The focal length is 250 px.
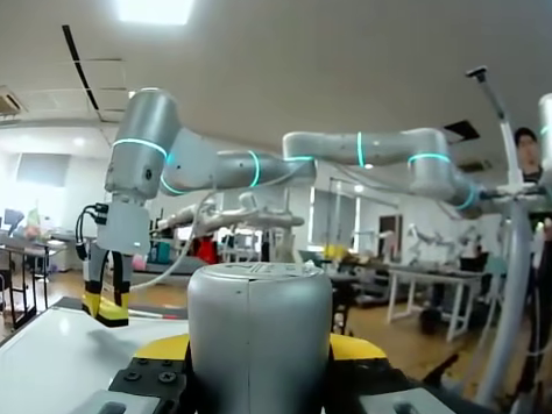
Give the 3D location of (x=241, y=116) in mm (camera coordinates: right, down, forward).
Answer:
(-463, -1264, 3256)

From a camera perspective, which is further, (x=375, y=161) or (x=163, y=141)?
(x=375, y=161)

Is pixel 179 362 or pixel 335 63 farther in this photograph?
pixel 335 63

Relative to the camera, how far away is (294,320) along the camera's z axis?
0.07 m

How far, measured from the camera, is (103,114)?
285.8 centimetres

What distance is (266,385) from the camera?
0.203ft

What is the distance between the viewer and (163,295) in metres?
2.99

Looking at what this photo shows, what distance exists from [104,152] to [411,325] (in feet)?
19.30

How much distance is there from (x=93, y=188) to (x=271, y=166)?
4.50 meters

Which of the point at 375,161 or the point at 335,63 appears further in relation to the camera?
the point at 335,63

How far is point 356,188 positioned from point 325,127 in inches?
84.83

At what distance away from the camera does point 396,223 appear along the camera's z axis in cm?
496.8

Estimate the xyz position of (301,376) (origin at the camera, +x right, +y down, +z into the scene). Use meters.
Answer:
(0.009, 0.054, 0.065)

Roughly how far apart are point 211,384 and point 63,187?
518.3 cm

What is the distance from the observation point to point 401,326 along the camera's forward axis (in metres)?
2.67

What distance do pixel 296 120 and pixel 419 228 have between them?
291.9 cm

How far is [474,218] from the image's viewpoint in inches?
27.71

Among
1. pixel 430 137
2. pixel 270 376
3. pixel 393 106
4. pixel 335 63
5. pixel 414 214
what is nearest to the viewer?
pixel 270 376

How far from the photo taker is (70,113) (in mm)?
2588

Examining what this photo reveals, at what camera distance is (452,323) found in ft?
6.98

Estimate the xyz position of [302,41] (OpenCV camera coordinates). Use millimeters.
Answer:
(240, -1446, 1781)

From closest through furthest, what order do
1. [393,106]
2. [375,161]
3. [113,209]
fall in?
[113,209]
[375,161]
[393,106]

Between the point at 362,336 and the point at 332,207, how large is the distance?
10.053 feet
